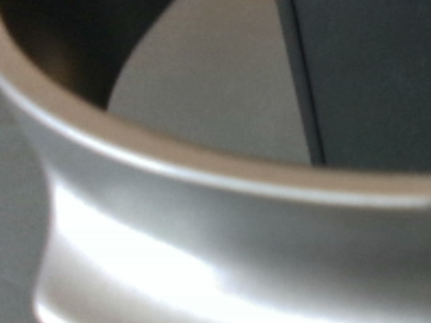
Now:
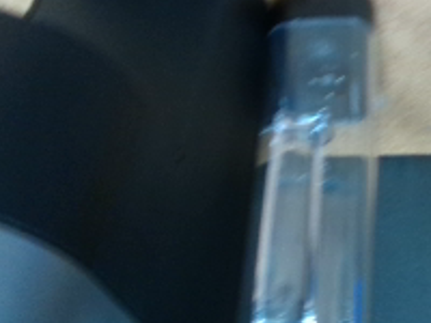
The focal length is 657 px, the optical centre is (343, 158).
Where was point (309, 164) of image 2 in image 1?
out of view
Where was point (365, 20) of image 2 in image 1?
out of view
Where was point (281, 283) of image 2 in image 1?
out of view
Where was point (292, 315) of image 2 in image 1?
out of view
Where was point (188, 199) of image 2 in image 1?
out of view
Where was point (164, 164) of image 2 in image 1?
out of view
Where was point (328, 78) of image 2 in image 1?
out of view
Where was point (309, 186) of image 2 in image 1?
out of view
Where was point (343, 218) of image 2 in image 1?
out of view
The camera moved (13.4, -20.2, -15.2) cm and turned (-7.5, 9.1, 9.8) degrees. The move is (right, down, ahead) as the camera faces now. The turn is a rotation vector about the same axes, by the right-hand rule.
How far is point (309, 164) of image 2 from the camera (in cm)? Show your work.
In image 1: out of view, so can't triangulate
Estimated depth ≈ 34.1 cm
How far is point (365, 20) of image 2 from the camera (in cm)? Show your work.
In image 1: out of view, so can't triangulate
Estimated depth ≈ 45.9 cm
